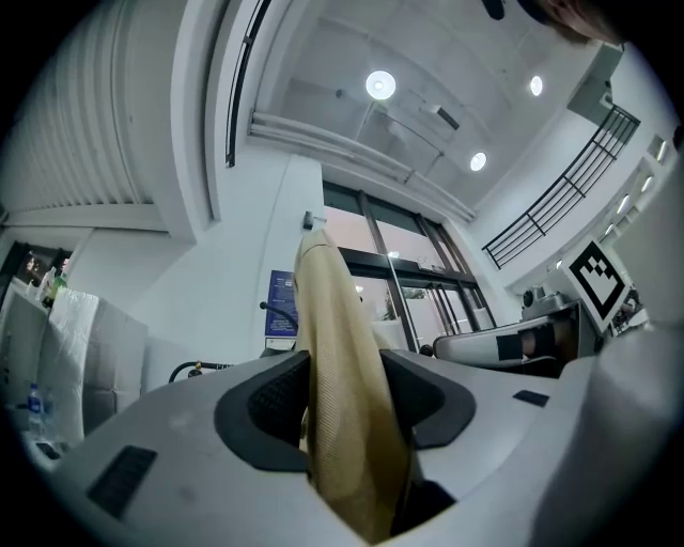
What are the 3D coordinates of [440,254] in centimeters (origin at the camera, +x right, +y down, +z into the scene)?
(196.3, -36.7, 299.8)

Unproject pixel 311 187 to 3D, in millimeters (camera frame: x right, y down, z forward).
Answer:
(-418, -1083, 1883)

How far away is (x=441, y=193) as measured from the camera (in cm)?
352.1

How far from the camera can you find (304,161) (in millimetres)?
2283

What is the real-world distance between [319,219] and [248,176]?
1047mm

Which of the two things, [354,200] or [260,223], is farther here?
[354,200]

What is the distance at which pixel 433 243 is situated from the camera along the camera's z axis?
3.178 meters

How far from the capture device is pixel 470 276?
296.7 cm

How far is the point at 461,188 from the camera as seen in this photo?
3.798 metres

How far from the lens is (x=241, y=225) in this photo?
1179 millimetres

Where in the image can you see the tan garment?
(344, 353)

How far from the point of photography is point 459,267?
3.346 m

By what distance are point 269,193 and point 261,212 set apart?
0.333 metres

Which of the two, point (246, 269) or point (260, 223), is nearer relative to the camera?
point (246, 269)

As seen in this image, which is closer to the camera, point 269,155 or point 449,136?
point 269,155

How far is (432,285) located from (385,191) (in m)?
2.117

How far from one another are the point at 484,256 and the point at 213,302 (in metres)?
5.440

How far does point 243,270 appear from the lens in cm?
99.8
